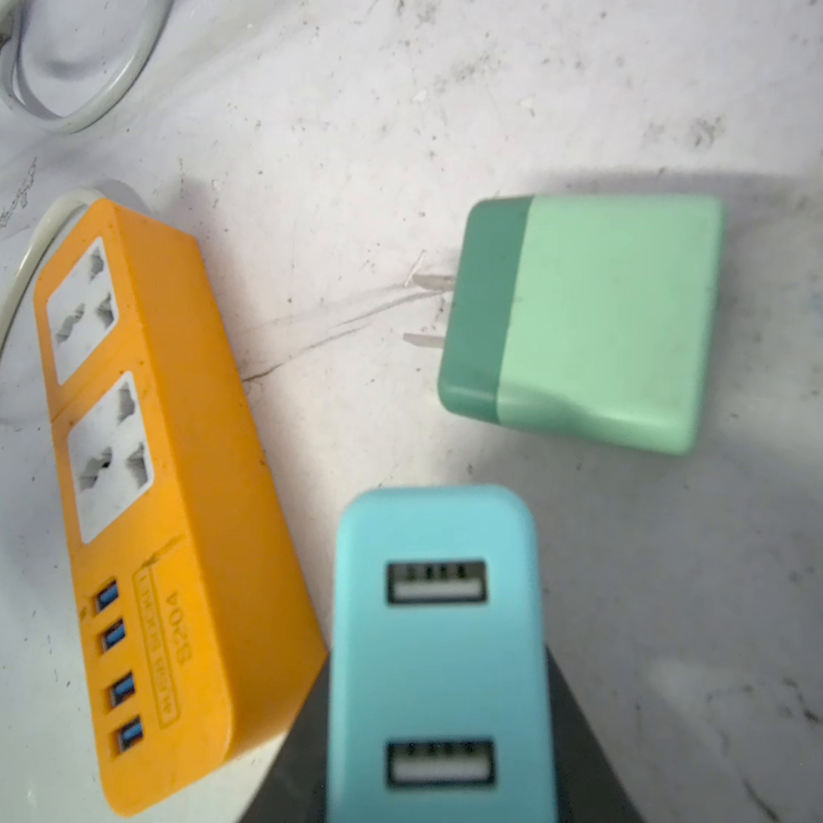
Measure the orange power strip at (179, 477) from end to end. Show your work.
True size: about 14.7 cm
Edge pixels: (142, 216), (220, 764)
Size in the image = sqrt((220 - 142)^2 + (764 - 216)^2) = 554 px
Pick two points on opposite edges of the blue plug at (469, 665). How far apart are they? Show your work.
True size: about 2.5 cm
Edge pixels: (331, 665), (546, 665)
Size in the image = 546 - 331 = 215 px
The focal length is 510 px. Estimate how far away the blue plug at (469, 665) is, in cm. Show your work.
Depth = focal length * true size / size in the image = 510 * 2.5 / 215 = 5.9 cm
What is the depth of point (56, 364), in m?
0.163
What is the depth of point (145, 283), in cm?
15.3
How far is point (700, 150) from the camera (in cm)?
10.7
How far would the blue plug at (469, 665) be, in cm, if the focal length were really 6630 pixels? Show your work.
Depth = focal length * true size / size in the image = 6630 * 2.5 / 215 = 77.1 cm
